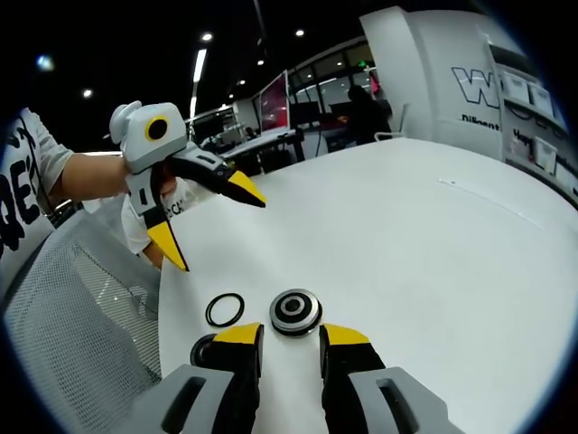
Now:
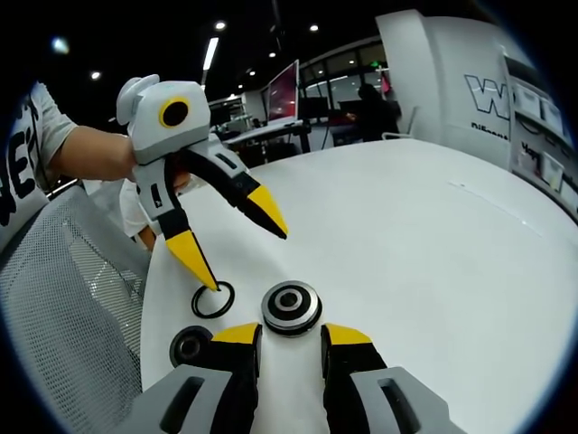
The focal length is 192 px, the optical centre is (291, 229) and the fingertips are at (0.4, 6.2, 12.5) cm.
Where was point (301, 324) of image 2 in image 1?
[304, 326]
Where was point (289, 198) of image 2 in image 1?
[285, 207]
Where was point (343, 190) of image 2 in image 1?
[338, 197]
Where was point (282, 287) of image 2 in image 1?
[286, 294]
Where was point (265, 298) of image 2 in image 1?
[272, 305]
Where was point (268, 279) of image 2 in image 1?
[273, 288]
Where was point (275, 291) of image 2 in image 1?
[281, 298]
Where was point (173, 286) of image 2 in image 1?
[186, 298]
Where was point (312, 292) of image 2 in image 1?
[312, 298]
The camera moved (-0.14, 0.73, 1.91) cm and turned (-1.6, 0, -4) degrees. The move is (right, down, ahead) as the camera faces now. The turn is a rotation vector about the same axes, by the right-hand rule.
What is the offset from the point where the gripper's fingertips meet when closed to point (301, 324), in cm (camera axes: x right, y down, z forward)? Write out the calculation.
Match in image 1: (304, 326)
Lens distortion: small
Corrected for the turn = (304, 326) rotated by (1.6, 0, 4) degrees = (297, 320)
Disparity in x = 297 − 301 = -4 px, too small to triangulate
Estimated depth ≈ 11.4 cm
Right of the camera ≈ 0.7 cm
Down from the camera ≈ 6.2 cm
Offset = (right, down, depth) − fingertips = (0.7, 6.2, 11.4) − (0.4, 6.2, 12.5) = (0.3, 0.0, -1.1) cm
Between the fingers? yes
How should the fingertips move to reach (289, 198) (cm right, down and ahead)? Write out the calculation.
Match in image 1: (285, 207)
Lens distortion: small
Corrected for the turn = (285, 207) rotated by (1.6, 0, 4) degrees = (287, 201)
Disparity in y = 201 − 198 = 3 px, too small to triangulate
Estimated depth ≈ 31.9 cm
Right of the camera = (x − centre x) × depth / focal length = (289 − 291) × 31.9 / 192 = -0.3 cm
Down from the camera = (y − centre y) × depth / focal length = (198 − 229) × 31.9 / 192 = -5.2 cm
Offset = (right, down, depth) − fingertips = (-0.3, -5.2, 31.9) − (0.4, 6.2, 12.5) = (-0.7, -11.4, 19.4) cm
Between the fingers? no
